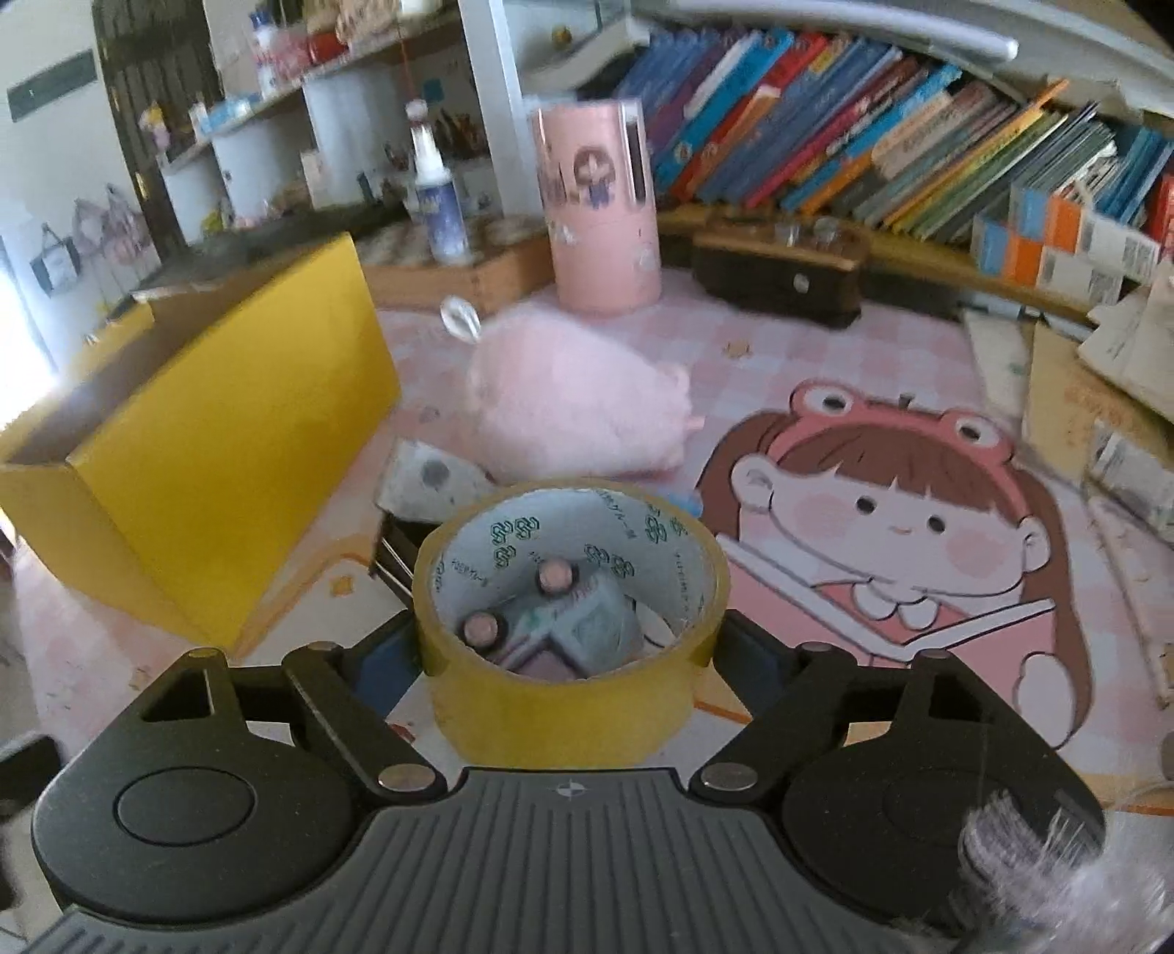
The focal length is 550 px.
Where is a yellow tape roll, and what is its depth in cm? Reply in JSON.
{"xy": [499, 717], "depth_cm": 10.3}
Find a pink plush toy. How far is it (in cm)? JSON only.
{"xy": [556, 398], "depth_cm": 21.1}
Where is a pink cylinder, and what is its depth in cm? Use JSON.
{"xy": [593, 150], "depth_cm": 32.0}
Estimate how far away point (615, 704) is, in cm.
10.1
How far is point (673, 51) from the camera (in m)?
0.40
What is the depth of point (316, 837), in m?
0.04
